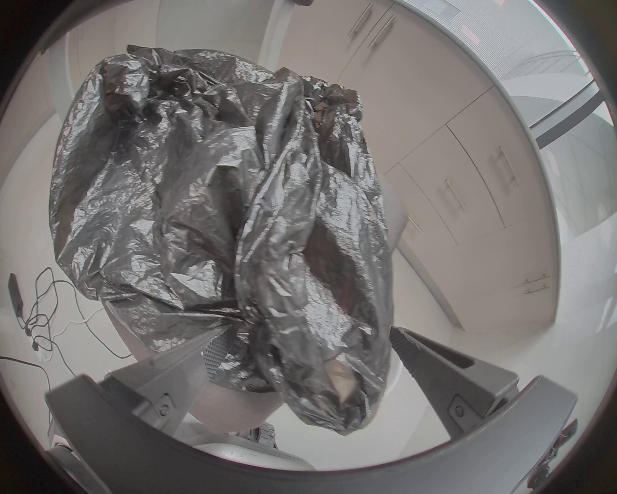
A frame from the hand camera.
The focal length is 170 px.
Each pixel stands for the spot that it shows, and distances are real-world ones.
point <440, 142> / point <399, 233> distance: 46.8 cm.
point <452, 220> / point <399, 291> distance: 44.4 cm.
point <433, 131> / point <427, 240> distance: 47.7 cm.
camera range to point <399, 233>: 23.4 cm.
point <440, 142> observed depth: 40.1 cm.
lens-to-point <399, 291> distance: 80.4 cm.
